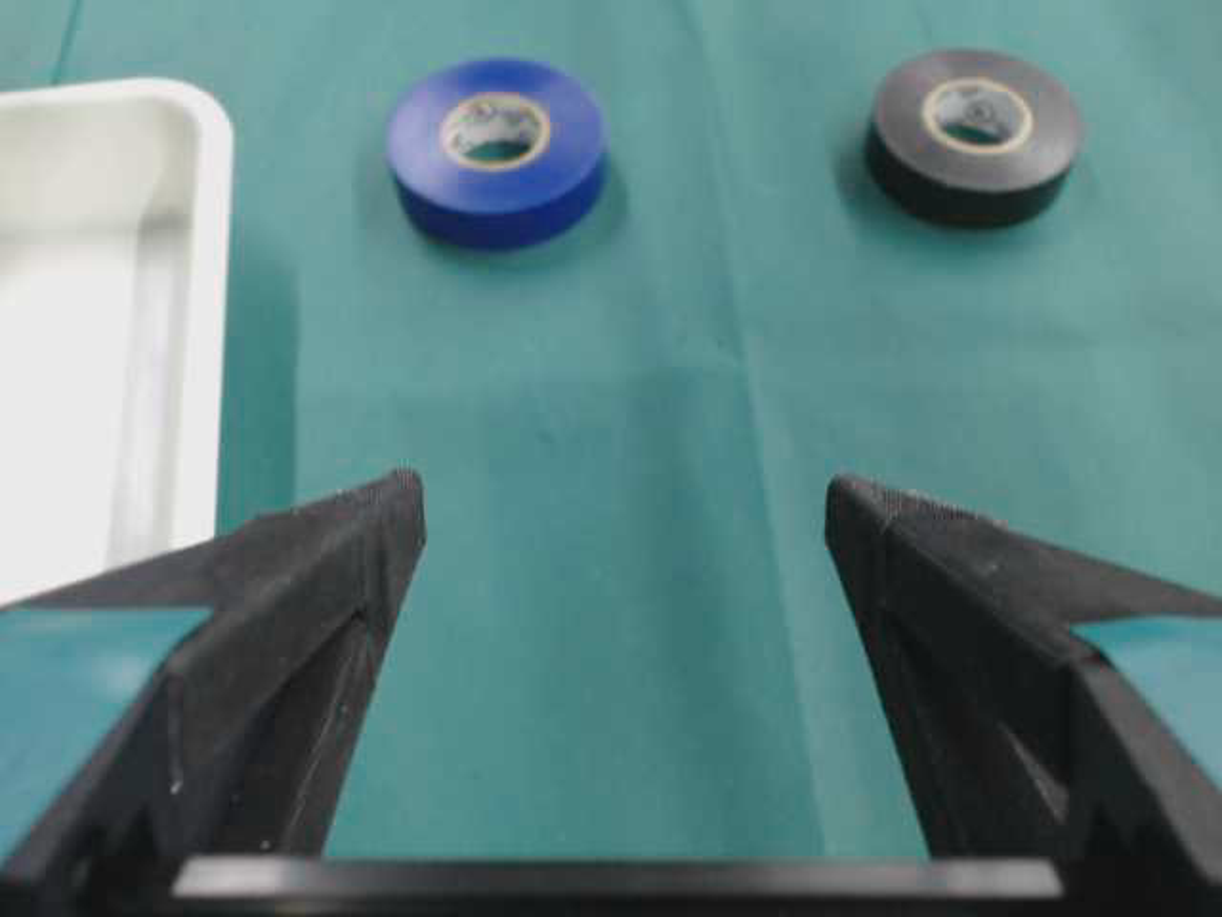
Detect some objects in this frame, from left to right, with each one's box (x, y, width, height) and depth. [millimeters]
white plastic tray: [0, 78, 233, 526]; 417 mm
blue tape roll: [388, 59, 215, 189]; 429 mm
black tape roll: [867, 50, 216, 175]; 418 mm

